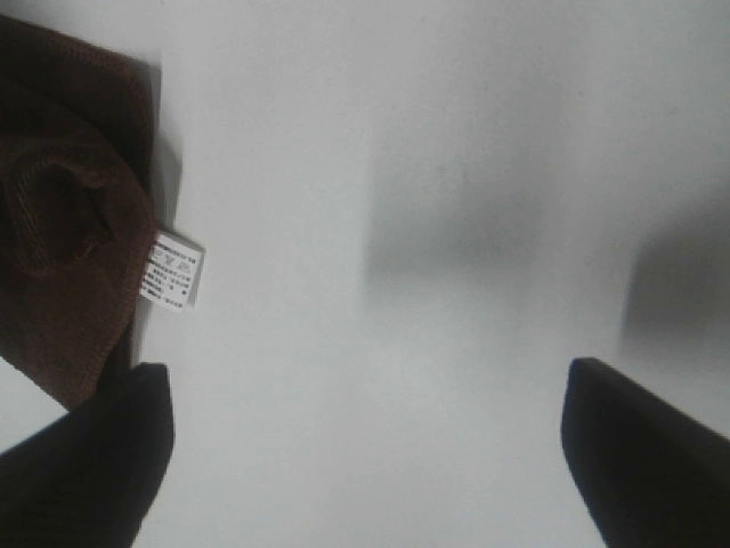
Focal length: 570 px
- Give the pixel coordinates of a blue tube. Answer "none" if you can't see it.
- none
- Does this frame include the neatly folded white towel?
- no
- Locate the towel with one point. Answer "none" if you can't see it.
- (x=69, y=228)
